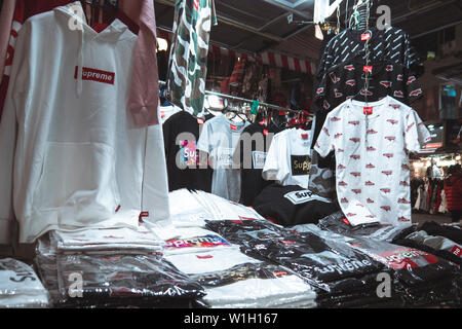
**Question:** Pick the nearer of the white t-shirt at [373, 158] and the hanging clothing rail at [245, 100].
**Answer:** the white t-shirt

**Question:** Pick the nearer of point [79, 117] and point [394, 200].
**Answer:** point [79, 117]

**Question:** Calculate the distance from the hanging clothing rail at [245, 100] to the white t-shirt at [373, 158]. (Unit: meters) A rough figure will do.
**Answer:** 1.0 meters

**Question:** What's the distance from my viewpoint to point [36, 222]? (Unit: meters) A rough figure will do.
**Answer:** 1.4 meters

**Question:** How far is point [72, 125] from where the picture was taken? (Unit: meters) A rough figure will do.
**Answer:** 1.5 meters

